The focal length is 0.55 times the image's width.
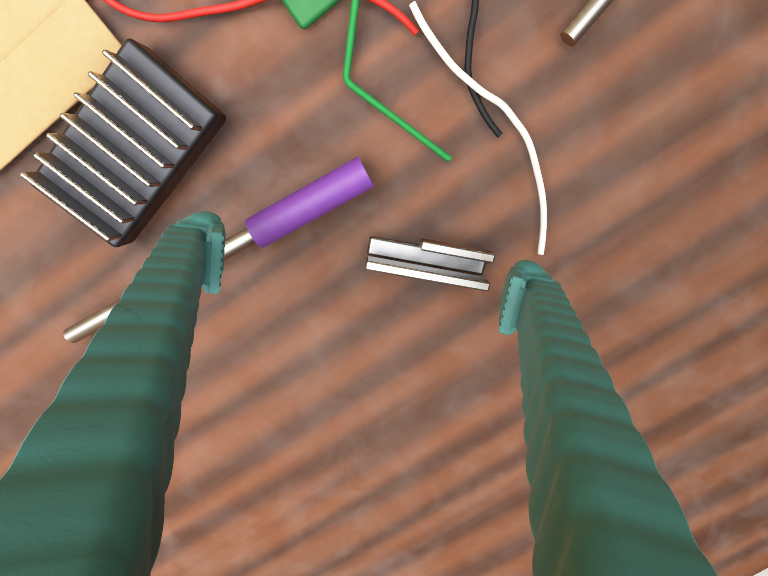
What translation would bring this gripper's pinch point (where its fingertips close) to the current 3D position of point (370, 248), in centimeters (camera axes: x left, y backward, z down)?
(-0.1, -5.2, -1.9)

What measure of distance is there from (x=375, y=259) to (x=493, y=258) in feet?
0.305

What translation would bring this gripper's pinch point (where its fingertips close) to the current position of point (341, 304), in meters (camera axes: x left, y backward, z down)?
(0.025, -0.072, 0.027)

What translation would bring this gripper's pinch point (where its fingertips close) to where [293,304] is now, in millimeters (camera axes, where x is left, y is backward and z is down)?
(66, -71, 27)

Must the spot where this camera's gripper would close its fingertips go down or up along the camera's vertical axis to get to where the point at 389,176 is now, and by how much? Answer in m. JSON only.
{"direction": "up", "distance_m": 0.076}

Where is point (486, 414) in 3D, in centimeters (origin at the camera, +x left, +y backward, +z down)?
(-9.7, -41.1, 12.0)

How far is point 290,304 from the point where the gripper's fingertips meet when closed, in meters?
0.102

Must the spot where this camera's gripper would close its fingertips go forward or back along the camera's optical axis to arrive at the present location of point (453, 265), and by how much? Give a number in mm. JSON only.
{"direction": "forward", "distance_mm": 58}

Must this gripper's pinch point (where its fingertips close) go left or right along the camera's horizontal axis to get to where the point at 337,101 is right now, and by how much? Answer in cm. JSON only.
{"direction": "left", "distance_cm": 2.4}

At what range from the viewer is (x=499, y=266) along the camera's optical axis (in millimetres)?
371

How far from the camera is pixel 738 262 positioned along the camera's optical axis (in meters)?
0.377

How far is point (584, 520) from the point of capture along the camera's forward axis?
80 mm

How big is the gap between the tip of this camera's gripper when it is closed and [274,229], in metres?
0.083

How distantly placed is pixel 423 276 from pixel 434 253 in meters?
0.030

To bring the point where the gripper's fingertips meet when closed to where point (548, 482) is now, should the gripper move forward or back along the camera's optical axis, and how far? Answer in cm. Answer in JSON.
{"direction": "back", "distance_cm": 19.7}

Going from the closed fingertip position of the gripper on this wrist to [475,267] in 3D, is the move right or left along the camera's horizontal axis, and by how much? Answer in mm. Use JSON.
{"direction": "right", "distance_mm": 88}

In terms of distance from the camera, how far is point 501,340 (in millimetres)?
390

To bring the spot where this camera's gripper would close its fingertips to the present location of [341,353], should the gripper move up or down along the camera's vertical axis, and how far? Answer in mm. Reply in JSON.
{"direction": "down", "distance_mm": 72}

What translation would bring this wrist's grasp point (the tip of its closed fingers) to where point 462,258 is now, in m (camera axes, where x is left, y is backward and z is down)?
(-0.077, -0.057, -0.012)

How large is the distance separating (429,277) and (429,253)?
0.028 meters
